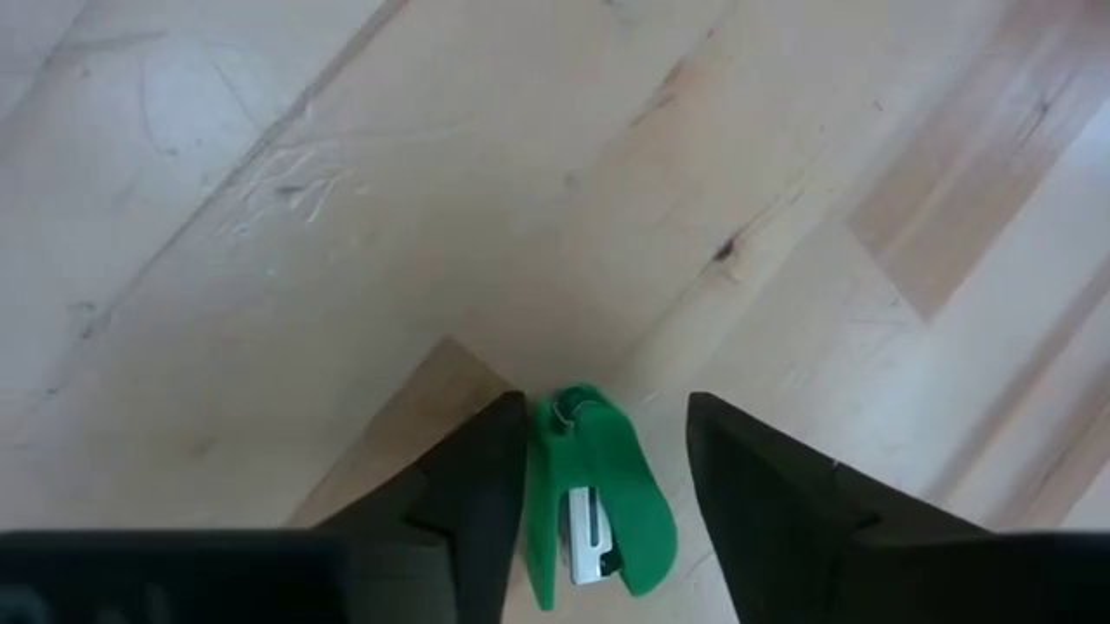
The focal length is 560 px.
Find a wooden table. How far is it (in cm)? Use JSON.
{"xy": [261, 226], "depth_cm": 8.8}
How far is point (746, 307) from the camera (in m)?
0.118
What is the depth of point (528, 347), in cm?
10.5
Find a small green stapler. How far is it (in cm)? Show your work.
Location: (597, 510)
Opposite edges: (577, 385), (606, 577)
Size in the image = √((606 − 577)² + (577 − 385)²) = 194 px
Physical size ≈ 3.5 cm
Depth = focal length × physical size ÷ size in the image = 560 × 3.5 ÷ 194 = 10.1 cm
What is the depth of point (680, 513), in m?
0.123
